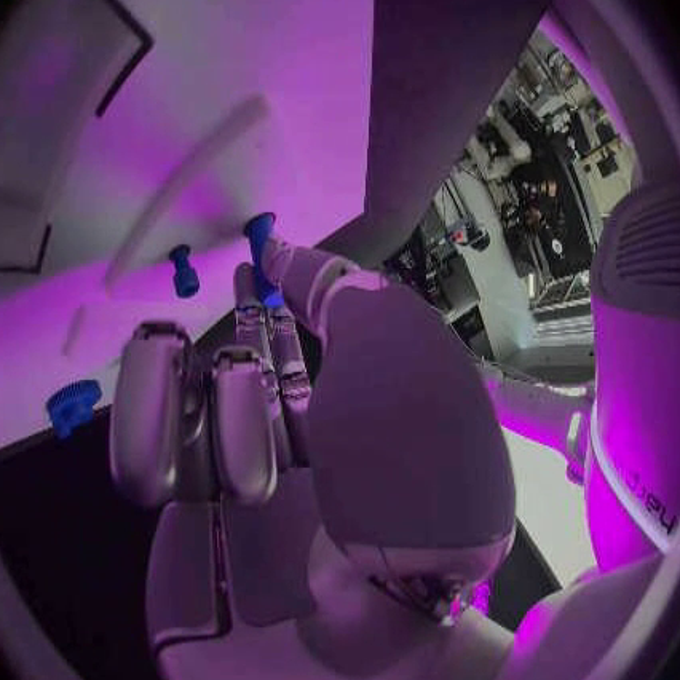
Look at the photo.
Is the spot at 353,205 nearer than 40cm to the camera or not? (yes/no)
yes
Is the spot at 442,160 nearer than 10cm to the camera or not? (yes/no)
no
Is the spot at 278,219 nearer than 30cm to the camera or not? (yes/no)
yes
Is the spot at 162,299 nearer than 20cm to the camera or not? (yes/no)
yes
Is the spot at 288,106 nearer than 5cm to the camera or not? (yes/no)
no
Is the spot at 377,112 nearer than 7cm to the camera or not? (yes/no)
no
